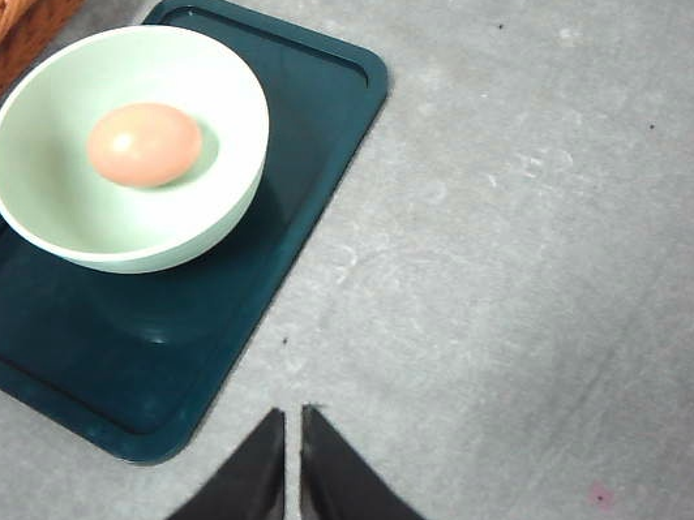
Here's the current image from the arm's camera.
Q1. Before the grasp: does the smooth brown-orange egg fit within a 9 cm grip aperture? True or false?
A1. true

Q2. how far is it the tray at x=125, y=359 to the smooth brown-orange egg at x=142, y=144
A2. approx. 11.1 cm

Q3. Find the distance between the smooth brown-orange egg and the camera.
A3. approx. 30.5 cm

